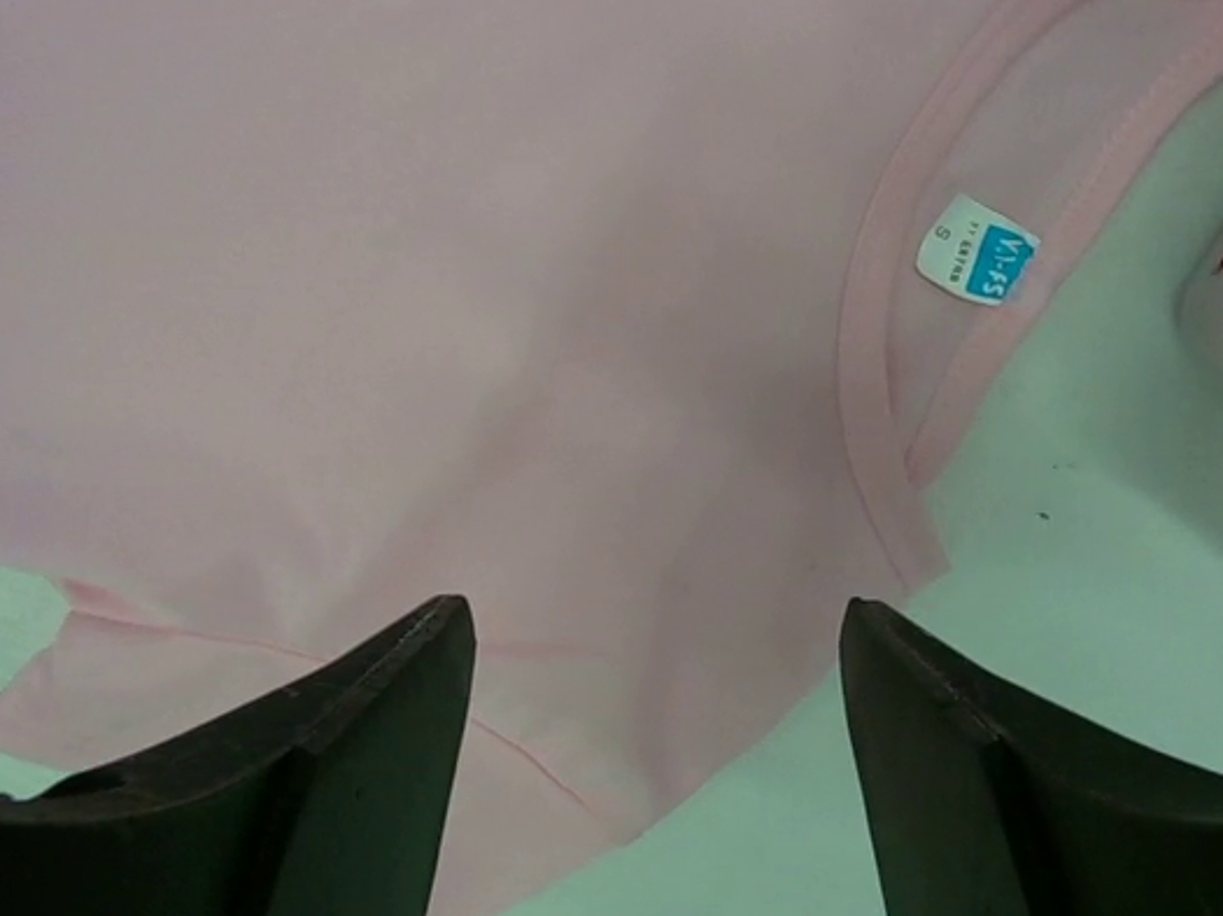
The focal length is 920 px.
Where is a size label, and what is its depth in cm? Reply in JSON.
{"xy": [974, 257], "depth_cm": 25.4}
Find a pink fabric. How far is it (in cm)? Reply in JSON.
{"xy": [369, 271], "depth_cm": 24.3}
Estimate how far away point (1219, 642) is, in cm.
30.1
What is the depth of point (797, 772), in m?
0.303
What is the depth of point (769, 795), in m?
0.306
